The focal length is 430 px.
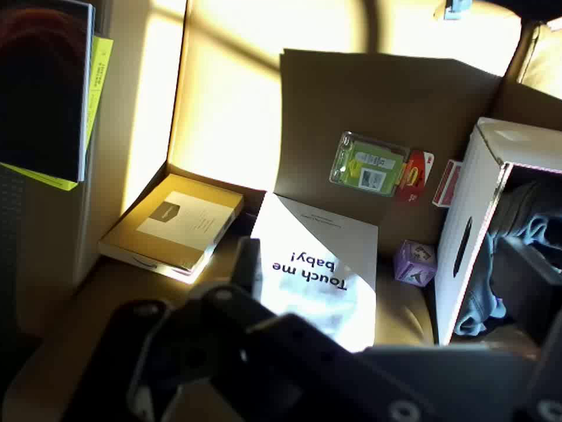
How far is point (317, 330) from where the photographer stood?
0.310 feet

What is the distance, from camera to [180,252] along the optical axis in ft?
2.360

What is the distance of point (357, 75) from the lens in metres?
0.738

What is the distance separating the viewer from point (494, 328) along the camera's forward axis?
72.0 centimetres

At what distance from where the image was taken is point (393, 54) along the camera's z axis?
0.721 metres

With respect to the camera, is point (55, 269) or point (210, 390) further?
point (55, 269)

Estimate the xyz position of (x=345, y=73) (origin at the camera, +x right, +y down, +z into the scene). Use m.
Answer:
(0.111, -0.238, 0.740)

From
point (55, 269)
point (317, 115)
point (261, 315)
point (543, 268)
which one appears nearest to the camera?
point (261, 315)

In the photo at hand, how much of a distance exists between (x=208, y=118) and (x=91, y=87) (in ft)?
0.984

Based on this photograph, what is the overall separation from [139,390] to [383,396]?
0.046m

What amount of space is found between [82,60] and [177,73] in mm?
319

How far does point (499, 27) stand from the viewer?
70.3cm

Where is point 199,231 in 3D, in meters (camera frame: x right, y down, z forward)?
(-0.144, 0.036, 0.767)

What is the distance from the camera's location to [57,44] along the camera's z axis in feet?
1.746

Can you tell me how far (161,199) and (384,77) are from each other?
0.462 m

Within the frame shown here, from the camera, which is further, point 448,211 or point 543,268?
point 448,211

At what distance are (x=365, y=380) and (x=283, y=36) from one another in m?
0.744

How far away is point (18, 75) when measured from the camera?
0.553 m

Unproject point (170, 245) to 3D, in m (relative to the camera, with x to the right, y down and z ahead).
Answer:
(-0.184, 0.058, 0.728)

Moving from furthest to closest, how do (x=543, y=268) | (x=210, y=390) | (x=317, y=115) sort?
(x=317, y=115), (x=210, y=390), (x=543, y=268)

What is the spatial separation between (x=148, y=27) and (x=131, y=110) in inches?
5.06

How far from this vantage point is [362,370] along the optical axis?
0.080 m

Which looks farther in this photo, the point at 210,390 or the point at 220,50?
the point at 220,50
